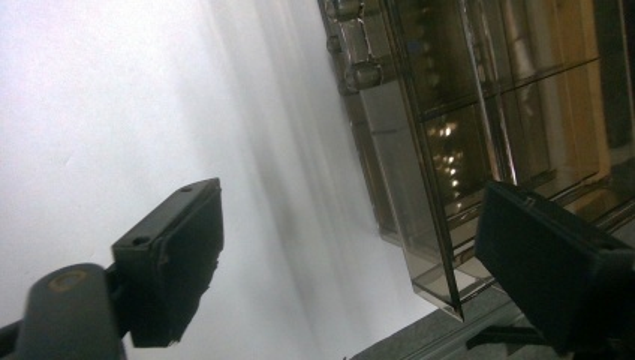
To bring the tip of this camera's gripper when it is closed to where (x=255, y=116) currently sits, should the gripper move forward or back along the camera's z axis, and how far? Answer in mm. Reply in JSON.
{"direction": "forward", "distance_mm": 79}

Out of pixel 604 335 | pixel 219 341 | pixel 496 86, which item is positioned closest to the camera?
pixel 604 335

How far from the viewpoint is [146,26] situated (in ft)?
0.551

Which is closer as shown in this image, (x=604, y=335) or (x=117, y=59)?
(x=604, y=335)

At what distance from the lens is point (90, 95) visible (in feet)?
0.532

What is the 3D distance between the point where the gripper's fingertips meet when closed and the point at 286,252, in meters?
0.105

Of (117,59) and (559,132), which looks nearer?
(117,59)

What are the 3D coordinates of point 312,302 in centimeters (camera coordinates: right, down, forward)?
(-0.3, 8.1, 21.4)

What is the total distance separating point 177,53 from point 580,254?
0.187 m

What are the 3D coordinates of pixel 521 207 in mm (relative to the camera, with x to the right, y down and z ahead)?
(48, 7, 76)

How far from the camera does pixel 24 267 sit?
158 millimetres

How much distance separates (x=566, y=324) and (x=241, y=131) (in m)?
0.167

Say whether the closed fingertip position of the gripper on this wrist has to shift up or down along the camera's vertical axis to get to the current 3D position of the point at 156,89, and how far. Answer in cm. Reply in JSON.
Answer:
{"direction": "up", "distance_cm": 5.5}

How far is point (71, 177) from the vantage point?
0.532ft

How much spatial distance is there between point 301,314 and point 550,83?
22.9 cm

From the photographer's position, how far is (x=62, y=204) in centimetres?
16.2

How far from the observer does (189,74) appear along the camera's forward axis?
0.177 meters

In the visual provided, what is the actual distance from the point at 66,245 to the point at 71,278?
130mm

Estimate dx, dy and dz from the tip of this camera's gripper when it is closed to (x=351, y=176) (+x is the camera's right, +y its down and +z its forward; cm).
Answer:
(1.4, -0.9, 10.4)

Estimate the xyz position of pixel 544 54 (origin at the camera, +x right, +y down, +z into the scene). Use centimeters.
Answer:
(15.3, -8.4, 21.7)

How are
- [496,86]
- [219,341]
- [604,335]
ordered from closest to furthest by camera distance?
[604,335] < [219,341] < [496,86]

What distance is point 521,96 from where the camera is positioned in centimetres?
22.4

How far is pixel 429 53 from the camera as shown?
20.7 centimetres

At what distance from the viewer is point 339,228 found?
0.711ft

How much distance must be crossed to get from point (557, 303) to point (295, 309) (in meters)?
0.169

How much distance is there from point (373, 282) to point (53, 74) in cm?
22.1

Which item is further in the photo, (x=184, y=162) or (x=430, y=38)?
(x=430, y=38)
